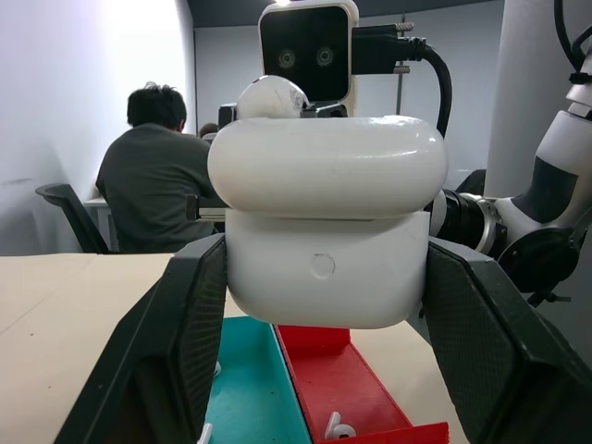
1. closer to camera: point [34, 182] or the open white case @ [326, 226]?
open white case @ [326, 226]
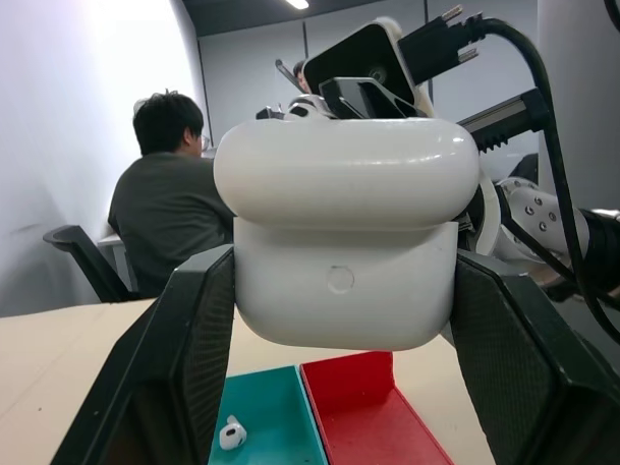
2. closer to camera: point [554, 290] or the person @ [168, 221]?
point [554, 290]
